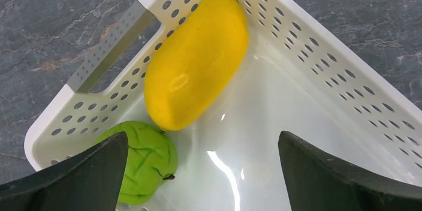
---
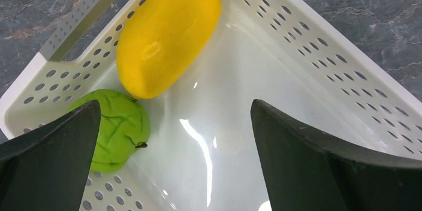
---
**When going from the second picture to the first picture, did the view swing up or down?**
Up.

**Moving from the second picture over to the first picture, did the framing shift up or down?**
Up.

